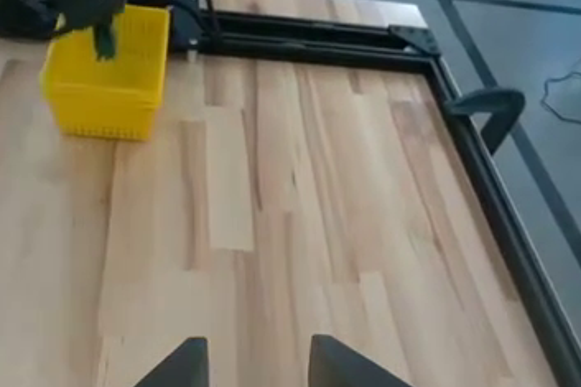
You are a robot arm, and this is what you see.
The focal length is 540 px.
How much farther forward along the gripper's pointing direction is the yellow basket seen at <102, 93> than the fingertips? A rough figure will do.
0.43 meters

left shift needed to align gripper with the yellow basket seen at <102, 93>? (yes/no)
yes

